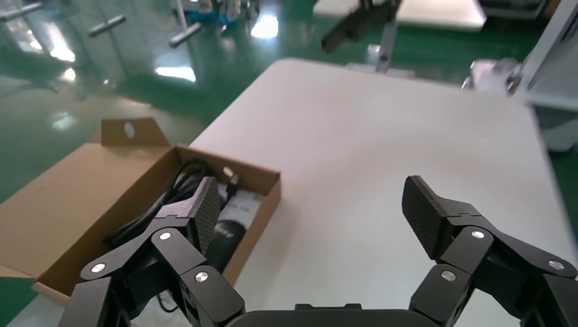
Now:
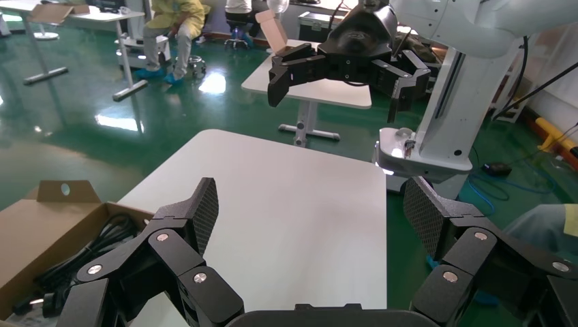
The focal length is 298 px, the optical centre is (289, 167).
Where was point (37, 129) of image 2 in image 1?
[104, 80]
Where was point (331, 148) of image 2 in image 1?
hidden
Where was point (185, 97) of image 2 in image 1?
[240, 40]
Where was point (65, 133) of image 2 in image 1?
[128, 83]
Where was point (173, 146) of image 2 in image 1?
[232, 92]
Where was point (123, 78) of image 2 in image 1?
[177, 23]
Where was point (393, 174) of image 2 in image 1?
hidden
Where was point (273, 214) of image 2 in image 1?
[384, 164]
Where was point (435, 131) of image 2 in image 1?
[555, 61]
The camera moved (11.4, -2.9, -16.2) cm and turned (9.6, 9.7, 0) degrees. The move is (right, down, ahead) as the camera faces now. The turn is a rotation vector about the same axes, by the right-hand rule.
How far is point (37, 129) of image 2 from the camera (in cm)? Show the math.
Match in image 1: (104, 80)
Lens distortion: small
With the camera's turn undone = (104, 80) rotated by (-9.6, -9.7, 0) degrees = (34, 124)
Shift in y = 124 − 129 = -5 px, too small to triangulate
Estimated depth ≈ 249.5 cm
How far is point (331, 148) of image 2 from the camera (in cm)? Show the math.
Match in image 1: hidden, so can't triangulate
Estimated depth ≈ 271.3 cm
